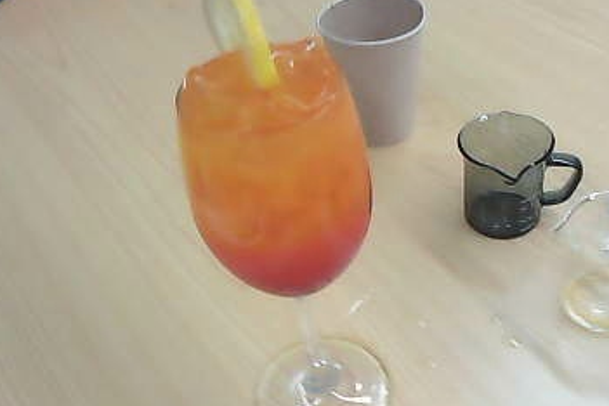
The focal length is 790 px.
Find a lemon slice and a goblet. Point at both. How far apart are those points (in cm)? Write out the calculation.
Lemon slice: pixel (240, 26), depth ~ 29.7 cm
Goblet: pixel (278, 170), depth ~ 28.8 cm
Gap across the image ~ 5.7 cm
Depth gap = 29.7 - 28.8 = 0.9 cm
Total distance = sqrt(gap across the image**2 + depth gap**2) = sqrt(5.7**2 + 0.9**2) = 5.8 cm
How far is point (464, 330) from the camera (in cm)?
46.5
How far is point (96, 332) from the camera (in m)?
0.492
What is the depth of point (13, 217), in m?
0.578
